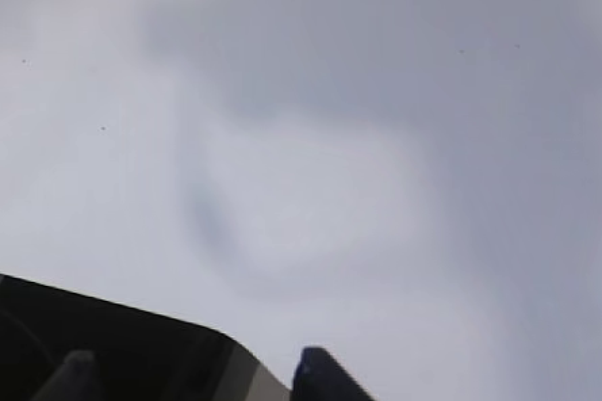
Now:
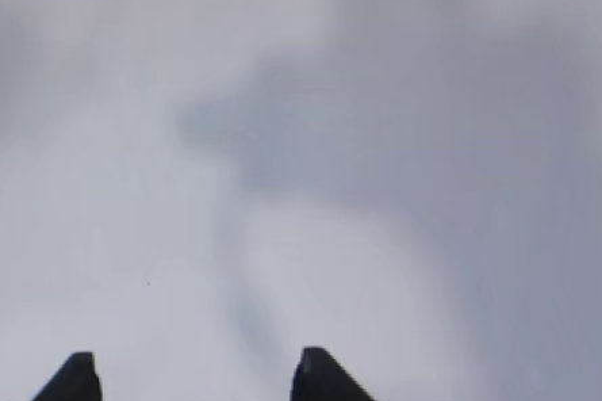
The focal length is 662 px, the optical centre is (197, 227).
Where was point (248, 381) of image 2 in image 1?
[210, 226]
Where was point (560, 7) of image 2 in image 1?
out of view
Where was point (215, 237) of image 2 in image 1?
[174, 75]
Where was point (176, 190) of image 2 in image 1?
[130, 22]
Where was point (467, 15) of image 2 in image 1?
out of view
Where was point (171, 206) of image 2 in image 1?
[125, 41]
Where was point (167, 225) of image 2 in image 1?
[121, 63]
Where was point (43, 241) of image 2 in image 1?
out of view
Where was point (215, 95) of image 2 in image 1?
out of view
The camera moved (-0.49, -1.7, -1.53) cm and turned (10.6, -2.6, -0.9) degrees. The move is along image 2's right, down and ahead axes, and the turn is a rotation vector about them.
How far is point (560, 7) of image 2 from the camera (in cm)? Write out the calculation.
Match in image 1: out of view, so can't triangulate
Depth by eye ≈ 28.9 cm
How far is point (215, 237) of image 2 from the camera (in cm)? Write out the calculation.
Match in image 1: (174, 75)
Lens distortion: small
Corrected for the turn = (174, 75) rotated by (-10.6, 2.6, 0.9) degrees = (206, 200)
Disparity in y = 200 - 237 = -37 px
Pixels from centre = 200 - 227 = -27 px
Depth = (focal length × move down - pixels from centre × move ahead) / disparity = (662 × (-1.7) - (-27) × (-1.53)) / (-37) = (-1125.4 - 41.31) / (-37) = -1166.71 / (-37) = 31.5 cm
